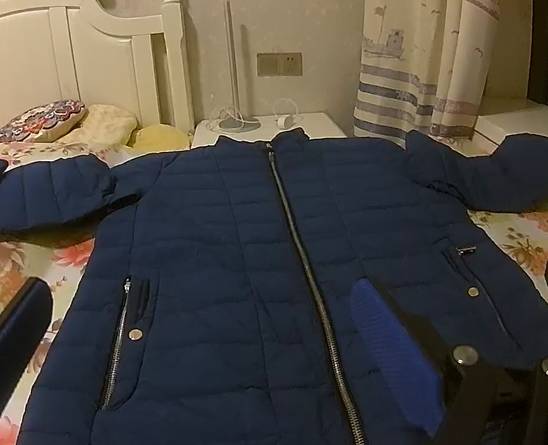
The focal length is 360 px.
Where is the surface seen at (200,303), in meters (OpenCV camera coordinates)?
(-0.071, 0.082, 0.352)

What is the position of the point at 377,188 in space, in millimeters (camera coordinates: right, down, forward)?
(158, -48, 534)

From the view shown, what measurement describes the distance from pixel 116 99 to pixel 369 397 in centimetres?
132.5

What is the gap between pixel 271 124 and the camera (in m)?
1.274

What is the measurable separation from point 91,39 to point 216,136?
23.82 inches

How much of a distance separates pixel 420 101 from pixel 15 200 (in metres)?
0.978

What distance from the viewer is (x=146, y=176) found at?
22.51 inches

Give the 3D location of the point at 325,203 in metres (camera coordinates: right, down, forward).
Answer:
(0.073, -0.025, 0.508)

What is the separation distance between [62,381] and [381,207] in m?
0.432

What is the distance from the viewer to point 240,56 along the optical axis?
4.096 feet

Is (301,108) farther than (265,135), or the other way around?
(301,108)

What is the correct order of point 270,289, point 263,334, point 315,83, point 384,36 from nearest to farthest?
1. point 263,334
2. point 270,289
3. point 384,36
4. point 315,83

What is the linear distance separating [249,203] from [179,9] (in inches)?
36.67

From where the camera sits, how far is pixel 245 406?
0.840 feet

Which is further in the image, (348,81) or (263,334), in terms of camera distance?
(348,81)

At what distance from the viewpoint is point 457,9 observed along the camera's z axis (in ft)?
1.979

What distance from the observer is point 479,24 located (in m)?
0.583

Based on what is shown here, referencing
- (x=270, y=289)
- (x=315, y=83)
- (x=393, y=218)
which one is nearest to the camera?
(x=270, y=289)

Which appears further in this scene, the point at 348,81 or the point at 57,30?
the point at 348,81

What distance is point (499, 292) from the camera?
346 mm

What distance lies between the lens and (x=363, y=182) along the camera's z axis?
55.1cm

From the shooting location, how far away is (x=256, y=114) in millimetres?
1379

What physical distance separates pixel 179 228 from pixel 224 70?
99.9 cm
